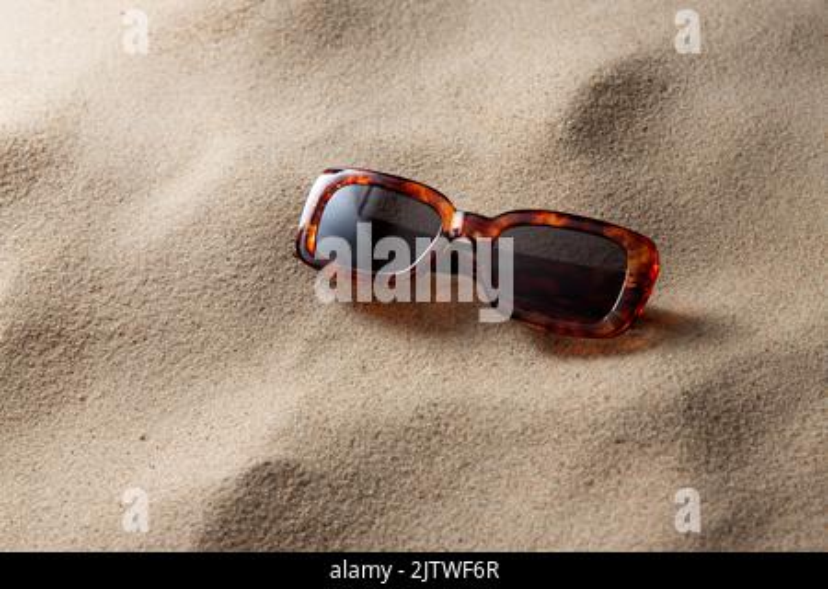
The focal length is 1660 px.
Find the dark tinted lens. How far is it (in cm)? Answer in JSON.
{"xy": [565, 273], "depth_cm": 64.9}
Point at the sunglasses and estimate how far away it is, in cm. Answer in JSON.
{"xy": [543, 247], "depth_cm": 64.7}
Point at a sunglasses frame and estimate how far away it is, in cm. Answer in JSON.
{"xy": [492, 230], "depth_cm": 65.1}
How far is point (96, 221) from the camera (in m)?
0.67
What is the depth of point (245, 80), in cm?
71.7
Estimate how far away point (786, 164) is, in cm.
68.0
